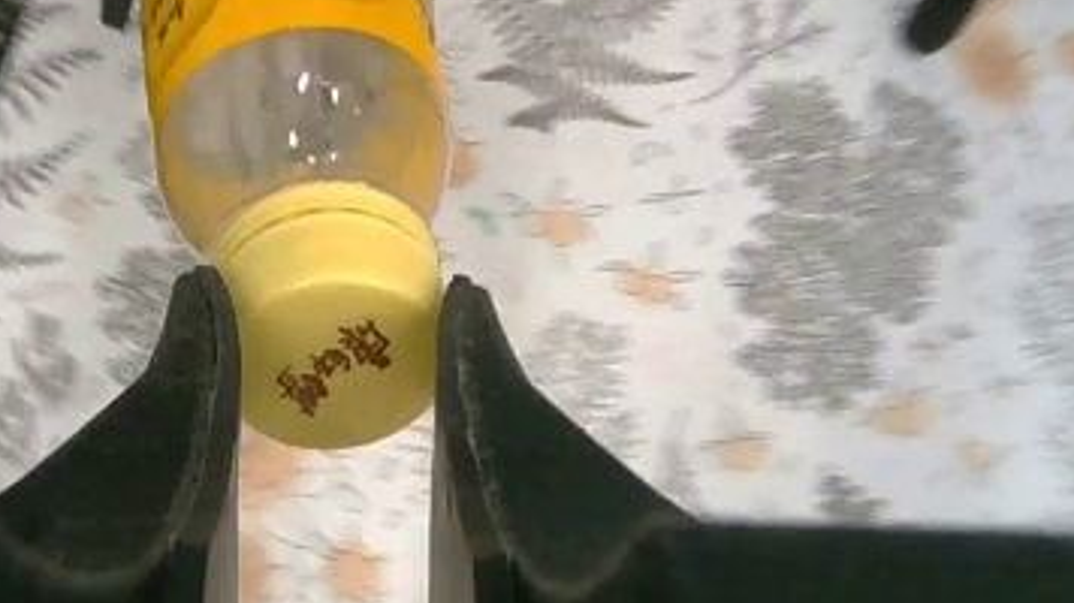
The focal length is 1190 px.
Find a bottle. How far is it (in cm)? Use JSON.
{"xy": [297, 101], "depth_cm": 16.8}
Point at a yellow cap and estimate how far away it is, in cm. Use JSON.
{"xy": [333, 266], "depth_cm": 13.7}
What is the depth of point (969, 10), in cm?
42.3
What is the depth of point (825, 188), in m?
0.420
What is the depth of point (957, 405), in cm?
39.9
